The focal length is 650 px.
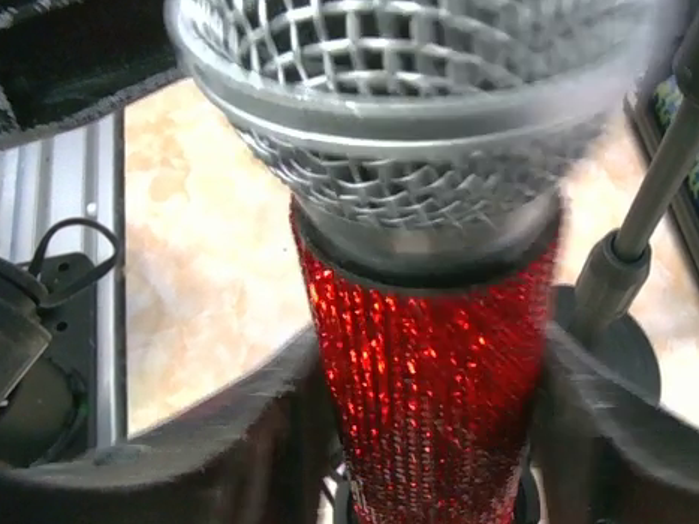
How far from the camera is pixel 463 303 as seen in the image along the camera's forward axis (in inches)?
3.14

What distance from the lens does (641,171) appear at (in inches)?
16.62

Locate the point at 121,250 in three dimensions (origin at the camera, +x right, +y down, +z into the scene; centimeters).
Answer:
(-14.2, -0.8, 43.6)

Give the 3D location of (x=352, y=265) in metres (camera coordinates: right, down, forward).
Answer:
(0.001, 0.000, 0.079)

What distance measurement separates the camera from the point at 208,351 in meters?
0.396

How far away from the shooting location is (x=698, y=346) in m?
0.360

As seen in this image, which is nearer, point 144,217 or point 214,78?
point 214,78

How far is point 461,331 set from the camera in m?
0.084

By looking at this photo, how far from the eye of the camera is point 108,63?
0.143 metres

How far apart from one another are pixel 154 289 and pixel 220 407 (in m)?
0.338

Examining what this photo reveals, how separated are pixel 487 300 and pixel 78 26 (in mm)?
103

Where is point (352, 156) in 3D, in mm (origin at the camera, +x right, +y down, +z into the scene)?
(0, -10, 62)

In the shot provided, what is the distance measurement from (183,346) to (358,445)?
0.301m

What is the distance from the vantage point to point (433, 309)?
0.264 feet

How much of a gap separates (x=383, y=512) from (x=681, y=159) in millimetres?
128

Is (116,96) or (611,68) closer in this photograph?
(611,68)

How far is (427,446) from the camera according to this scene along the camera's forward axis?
0.341 ft

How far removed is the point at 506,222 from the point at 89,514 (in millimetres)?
49

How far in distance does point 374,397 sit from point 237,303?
31.8 centimetres

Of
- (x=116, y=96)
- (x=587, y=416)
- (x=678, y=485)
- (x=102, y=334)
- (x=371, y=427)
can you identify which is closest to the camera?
(x=678, y=485)

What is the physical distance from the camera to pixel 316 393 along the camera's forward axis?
0.114 m

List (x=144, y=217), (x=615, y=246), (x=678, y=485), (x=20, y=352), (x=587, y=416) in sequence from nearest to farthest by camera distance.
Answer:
1. (x=678, y=485)
2. (x=587, y=416)
3. (x=615, y=246)
4. (x=20, y=352)
5. (x=144, y=217)

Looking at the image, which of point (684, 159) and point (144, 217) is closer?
point (684, 159)
